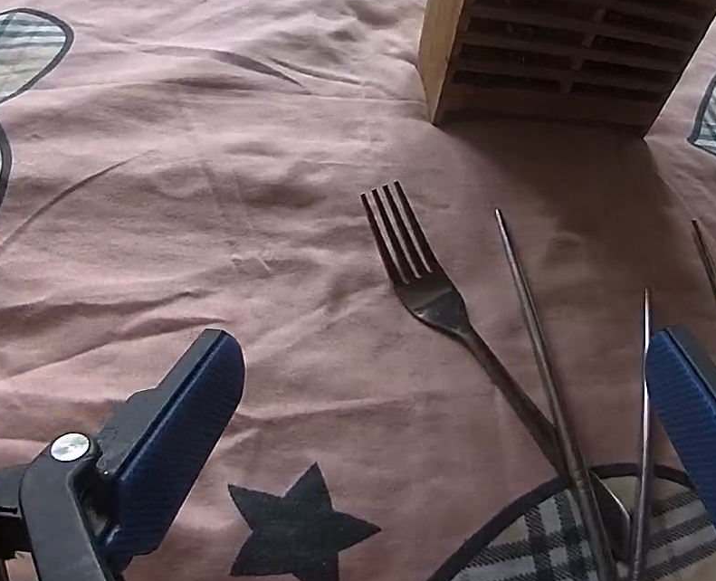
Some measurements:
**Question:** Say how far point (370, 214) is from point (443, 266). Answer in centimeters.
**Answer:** 3.7 centimeters

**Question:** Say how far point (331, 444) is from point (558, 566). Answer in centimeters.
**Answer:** 8.6 centimeters

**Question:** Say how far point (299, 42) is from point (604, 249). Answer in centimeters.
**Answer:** 19.9 centimeters

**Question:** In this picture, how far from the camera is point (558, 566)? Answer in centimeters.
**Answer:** 16.3 centimeters

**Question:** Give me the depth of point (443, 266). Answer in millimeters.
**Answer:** 225 millimeters

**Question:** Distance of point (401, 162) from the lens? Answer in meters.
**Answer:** 0.255 meters

